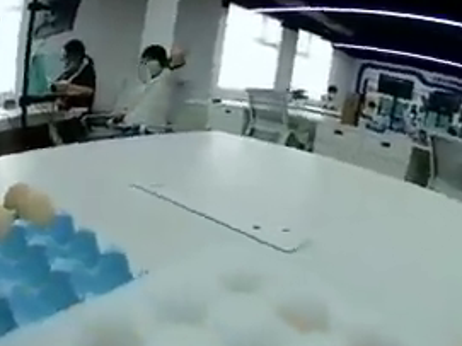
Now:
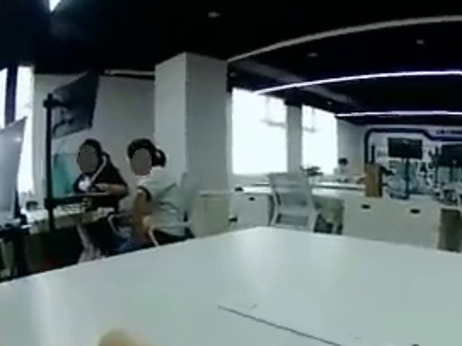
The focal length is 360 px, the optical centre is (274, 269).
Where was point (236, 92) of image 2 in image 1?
[232, 8]
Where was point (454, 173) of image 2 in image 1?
[441, 119]
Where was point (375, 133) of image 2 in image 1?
[370, 68]
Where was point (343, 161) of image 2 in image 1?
[332, 89]
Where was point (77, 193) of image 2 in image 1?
[52, 92]
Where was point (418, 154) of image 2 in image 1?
[408, 95]
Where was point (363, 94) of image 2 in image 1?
[362, 28]
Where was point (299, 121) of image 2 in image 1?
[293, 45]
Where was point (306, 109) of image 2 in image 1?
[302, 34]
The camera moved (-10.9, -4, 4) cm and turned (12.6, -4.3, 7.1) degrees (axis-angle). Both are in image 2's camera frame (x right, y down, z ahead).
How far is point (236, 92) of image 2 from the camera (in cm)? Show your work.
In image 1: (232, 8)
Lens distortion: too large to triangulate
Estimated depth: about 500.9 cm
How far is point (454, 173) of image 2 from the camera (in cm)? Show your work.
In image 1: (441, 119)
Lens distortion: too large to triangulate
Estimated depth: about 483.2 cm
